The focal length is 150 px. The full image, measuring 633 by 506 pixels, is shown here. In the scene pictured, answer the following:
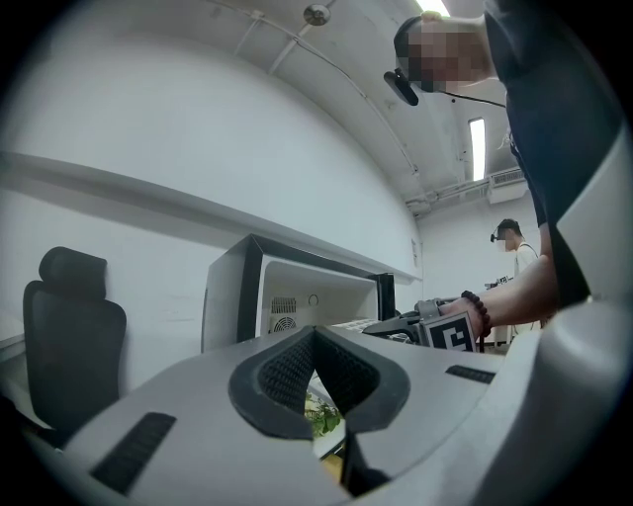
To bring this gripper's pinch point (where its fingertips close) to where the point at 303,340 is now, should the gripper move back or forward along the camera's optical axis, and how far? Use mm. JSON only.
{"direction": "back", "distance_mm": 21}

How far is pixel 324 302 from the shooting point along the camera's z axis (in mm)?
542

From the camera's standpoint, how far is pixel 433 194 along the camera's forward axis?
2244mm

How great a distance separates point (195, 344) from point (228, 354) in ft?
2.343

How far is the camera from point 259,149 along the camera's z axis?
748 millimetres

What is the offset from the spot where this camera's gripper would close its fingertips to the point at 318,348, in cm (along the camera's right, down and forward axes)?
(-0.6, 1.4, -1.6)

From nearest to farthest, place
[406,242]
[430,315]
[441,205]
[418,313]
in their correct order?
1. [430,315]
2. [418,313]
3. [406,242]
4. [441,205]

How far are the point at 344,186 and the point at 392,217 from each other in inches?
41.80

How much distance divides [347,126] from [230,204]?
5.971ft

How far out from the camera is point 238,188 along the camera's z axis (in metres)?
0.642

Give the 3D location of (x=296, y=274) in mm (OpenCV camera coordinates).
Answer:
(-34, 39, 263)

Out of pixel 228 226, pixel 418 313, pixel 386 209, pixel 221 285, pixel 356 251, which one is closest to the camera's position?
pixel 418 313

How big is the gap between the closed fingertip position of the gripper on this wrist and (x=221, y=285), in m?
0.206

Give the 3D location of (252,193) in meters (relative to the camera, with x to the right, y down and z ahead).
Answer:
(-0.315, -0.299, 0.689)

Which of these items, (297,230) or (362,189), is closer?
(297,230)

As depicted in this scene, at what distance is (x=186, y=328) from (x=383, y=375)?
75.9 centimetres

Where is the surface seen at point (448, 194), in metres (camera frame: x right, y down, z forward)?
(2.642, -1.163, 2.271)

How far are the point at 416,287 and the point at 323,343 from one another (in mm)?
3053

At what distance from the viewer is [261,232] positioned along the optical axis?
2.598ft

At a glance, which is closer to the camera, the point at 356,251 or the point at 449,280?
the point at 356,251

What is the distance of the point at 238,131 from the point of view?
66.7 cm

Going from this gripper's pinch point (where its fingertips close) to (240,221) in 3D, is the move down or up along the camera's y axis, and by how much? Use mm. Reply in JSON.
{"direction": "up", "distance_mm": 212}

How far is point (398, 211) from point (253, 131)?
7.470 feet

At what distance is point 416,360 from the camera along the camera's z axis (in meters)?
0.052

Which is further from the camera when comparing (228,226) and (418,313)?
(228,226)

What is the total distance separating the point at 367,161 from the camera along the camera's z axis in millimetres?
1789

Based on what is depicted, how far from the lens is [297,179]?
2.969ft
